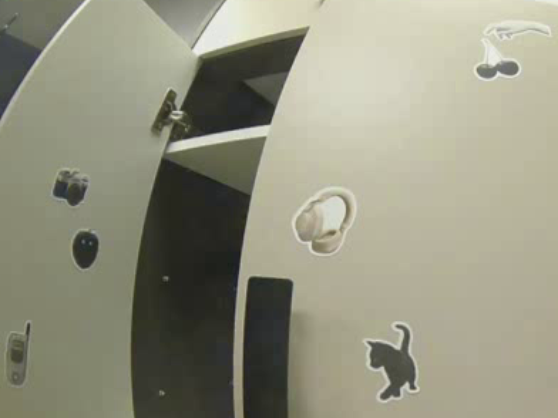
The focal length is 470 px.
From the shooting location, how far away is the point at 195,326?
0.674m

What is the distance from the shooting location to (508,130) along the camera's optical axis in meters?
0.379

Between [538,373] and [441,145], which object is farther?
[441,145]

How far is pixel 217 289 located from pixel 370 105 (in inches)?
16.76

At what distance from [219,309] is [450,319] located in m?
0.463

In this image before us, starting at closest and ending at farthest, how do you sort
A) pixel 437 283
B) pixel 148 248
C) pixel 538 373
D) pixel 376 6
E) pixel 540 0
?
pixel 538 373, pixel 437 283, pixel 540 0, pixel 376 6, pixel 148 248

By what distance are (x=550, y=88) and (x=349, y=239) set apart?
252 millimetres

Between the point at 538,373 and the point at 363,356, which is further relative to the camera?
the point at 363,356

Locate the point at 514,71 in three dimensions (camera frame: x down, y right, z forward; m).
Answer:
(-0.167, 0.212, 0.399)

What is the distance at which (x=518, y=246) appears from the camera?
0.339 meters

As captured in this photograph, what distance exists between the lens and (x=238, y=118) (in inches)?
29.81

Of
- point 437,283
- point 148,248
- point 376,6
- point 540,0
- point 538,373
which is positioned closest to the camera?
point 538,373

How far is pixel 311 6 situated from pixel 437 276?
470mm

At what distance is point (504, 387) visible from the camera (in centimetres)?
30.6

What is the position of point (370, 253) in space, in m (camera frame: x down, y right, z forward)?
(0.045, 0.081, 0.391)

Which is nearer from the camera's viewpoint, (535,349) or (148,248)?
(535,349)

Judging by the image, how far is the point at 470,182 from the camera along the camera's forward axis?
378mm

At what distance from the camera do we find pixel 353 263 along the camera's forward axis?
39.4cm

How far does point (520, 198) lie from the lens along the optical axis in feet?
1.157

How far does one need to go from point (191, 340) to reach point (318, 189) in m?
0.366

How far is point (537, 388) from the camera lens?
0.957 feet

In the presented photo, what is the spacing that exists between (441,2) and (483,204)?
295 mm

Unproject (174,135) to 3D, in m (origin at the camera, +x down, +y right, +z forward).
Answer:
(-0.119, -0.158, 0.629)
